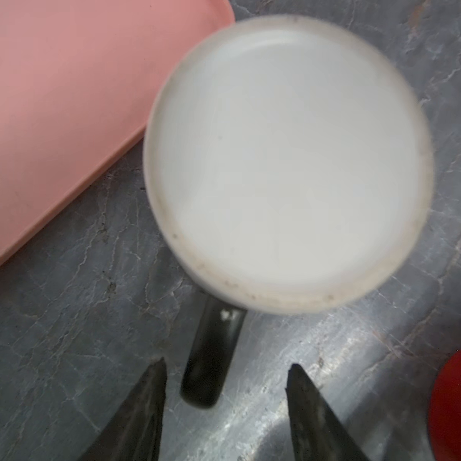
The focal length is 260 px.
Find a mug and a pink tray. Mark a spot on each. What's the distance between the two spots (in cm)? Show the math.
Mug: at (288, 149), depth ~ 6.2 cm
Pink tray: at (1, 97), depth ~ 16.3 cm
Offset across the image ~ 16.9 cm
Depth offset = 16.3 - 6.2 = 10.1 cm
Straight-line distance = sqrt(offset across the image**2 + depth offset**2) = sqrt(16.9**2 + 10.1**2) = 19.7 cm
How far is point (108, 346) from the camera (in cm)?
14.7
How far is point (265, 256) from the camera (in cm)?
5.7
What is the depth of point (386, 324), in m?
0.154
